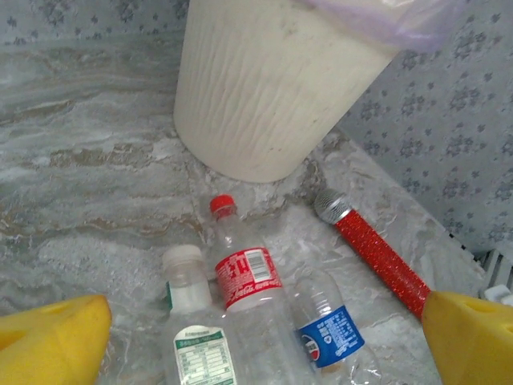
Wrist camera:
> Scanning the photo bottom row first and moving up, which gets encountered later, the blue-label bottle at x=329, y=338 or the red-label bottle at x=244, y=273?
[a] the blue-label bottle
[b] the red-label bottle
b
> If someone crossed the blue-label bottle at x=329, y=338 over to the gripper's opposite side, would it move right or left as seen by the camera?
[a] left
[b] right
a
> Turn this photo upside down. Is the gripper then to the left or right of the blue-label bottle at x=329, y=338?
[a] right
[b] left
a
